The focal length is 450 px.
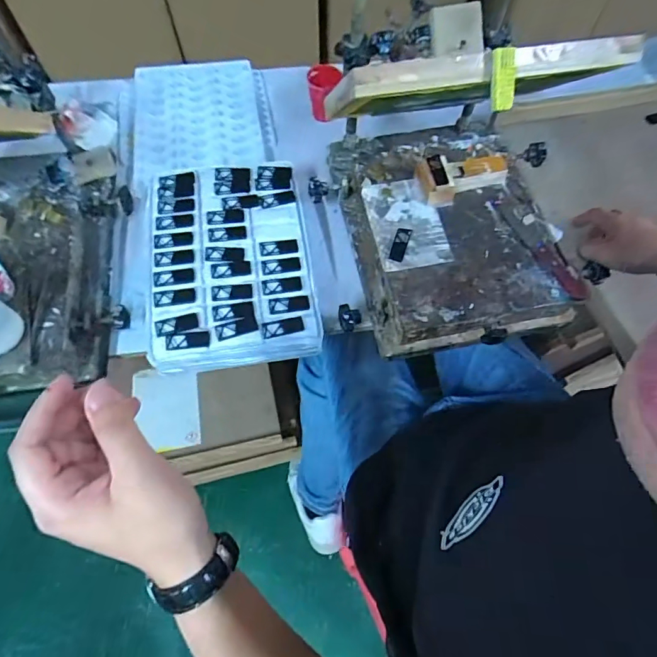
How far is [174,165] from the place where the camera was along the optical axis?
780 mm

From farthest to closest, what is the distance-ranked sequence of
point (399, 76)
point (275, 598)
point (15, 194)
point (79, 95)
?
point (275, 598), point (79, 95), point (15, 194), point (399, 76)

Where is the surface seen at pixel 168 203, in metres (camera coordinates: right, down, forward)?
(-0.233, -0.182, 0.651)

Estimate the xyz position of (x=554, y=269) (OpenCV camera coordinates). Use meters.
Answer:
(0.306, -0.080, 0.606)

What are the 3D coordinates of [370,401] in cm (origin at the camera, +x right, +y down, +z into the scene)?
(6.3, 11.1, 67.6)

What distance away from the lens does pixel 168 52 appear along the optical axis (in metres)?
1.265

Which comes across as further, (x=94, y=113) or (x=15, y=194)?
(x=94, y=113)

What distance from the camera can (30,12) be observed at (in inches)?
41.72

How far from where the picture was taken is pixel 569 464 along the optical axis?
57.4 centimetres

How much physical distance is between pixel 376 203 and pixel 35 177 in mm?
541

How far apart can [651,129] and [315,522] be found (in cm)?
101.0

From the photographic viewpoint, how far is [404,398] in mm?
681

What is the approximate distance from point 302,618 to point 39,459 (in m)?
0.972

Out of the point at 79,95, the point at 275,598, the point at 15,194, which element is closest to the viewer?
the point at 15,194

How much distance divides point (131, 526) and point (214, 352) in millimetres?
308

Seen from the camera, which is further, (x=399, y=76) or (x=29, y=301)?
(x=29, y=301)

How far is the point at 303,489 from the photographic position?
3.170 ft

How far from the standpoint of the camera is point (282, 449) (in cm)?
106.0

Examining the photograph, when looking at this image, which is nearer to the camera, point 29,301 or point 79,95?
point 29,301

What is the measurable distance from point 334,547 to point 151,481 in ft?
2.665

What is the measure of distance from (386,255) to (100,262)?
43.2 cm

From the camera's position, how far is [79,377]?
59.1cm

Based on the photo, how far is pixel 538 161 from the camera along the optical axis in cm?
72.9
